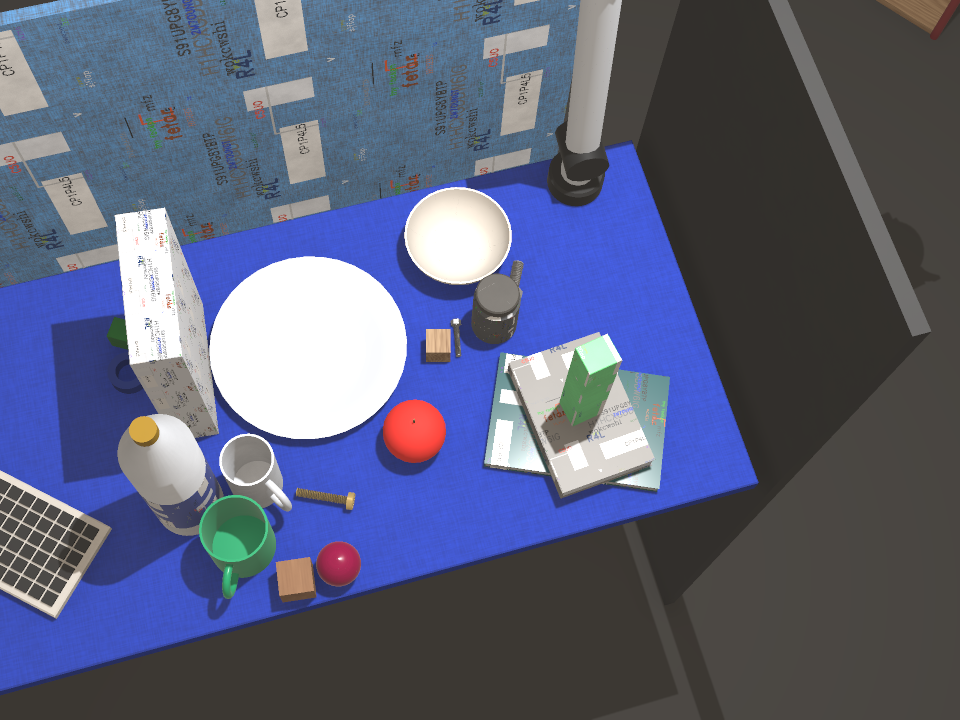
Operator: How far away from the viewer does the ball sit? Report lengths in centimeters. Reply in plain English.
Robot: It's roughly 165 centimeters from the lens.
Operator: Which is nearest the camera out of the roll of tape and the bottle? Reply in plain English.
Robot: Pretty sure it's the bottle.
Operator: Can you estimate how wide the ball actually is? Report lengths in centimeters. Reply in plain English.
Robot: My estimate is 5 centimeters.
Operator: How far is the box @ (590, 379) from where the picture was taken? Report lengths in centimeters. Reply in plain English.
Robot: I'd say 157 centimeters.
